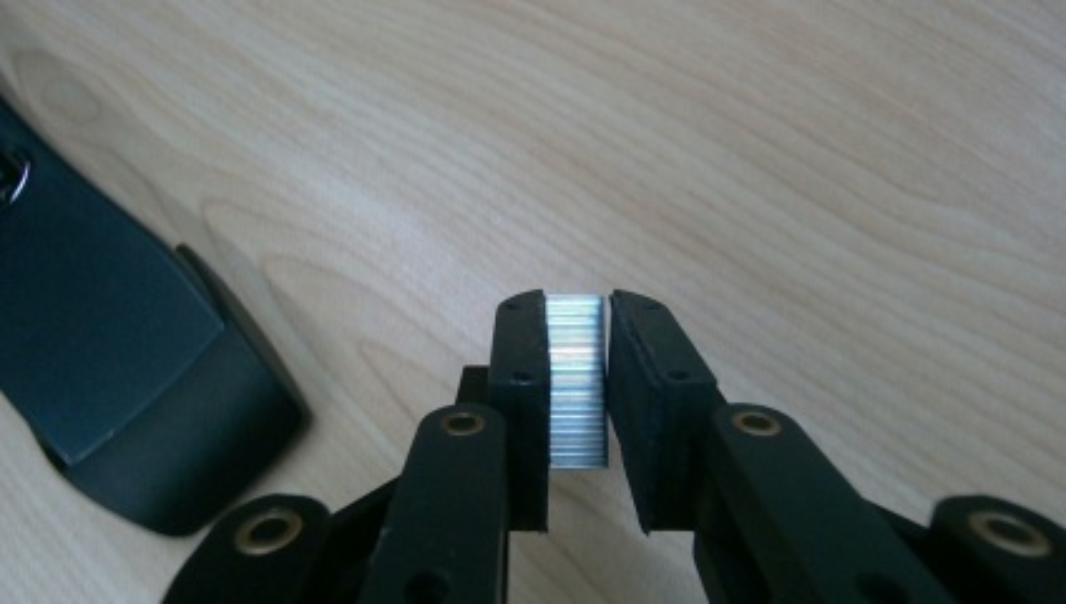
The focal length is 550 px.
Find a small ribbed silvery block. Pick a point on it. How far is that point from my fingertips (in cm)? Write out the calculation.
Where the fingertips would meet: at (575, 333), depth ~ 11.2 cm
Small ribbed silvery block: at (574, 378), depth ~ 10.2 cm
Ahead = object depth - fingertip depth = 10.2 - 11.2 = -1.0 cm
Right of the fingertips ~ -0.1 cm
Down from the fingertips ~ 0.8 cm
Straight-line distance = sqrt(ahead**2 + right**2 + down**2) = sqrt((-1.0)**2 + (-0.1)**2 + 0.8**2) = 1.3 cm
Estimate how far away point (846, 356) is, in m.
0.14
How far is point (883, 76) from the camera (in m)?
0.17
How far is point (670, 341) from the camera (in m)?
0.08
